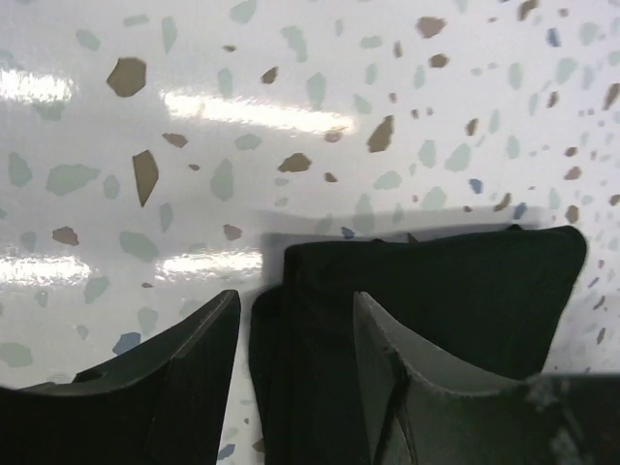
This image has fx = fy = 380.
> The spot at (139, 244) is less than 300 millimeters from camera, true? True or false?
true
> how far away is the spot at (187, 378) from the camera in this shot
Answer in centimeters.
approx. 8.4 centimeters
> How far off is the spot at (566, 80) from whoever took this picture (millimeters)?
approx. 284 millimeters
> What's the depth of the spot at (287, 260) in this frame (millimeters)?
approx. 225 millimeters
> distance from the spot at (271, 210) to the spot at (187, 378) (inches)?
approx. 5.5 inches
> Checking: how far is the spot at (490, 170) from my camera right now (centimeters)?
approx. 27.7 centimeters
